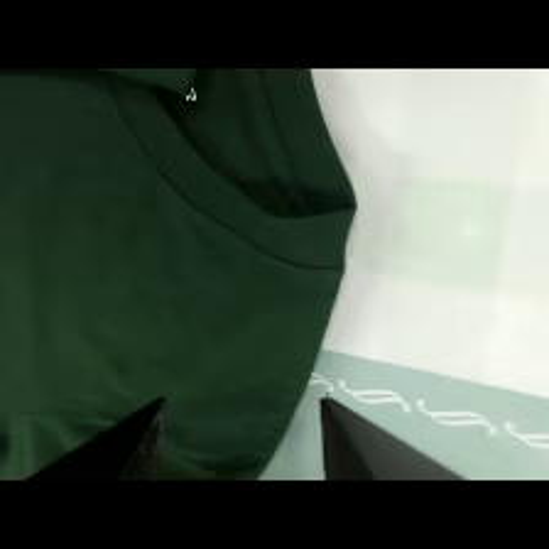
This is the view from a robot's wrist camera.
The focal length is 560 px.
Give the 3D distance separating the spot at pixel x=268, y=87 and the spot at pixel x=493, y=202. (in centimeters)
Just about 9.2 centimeters.
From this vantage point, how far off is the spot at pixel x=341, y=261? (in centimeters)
Its depth is about 22.7 centimeters.
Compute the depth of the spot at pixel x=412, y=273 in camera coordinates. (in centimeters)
Approximately 21.9 centimeters.
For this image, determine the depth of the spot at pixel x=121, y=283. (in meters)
That's 0.291 meters.
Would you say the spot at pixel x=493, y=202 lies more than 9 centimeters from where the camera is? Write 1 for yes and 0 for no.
1
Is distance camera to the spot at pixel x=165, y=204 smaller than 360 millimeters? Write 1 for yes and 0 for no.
1
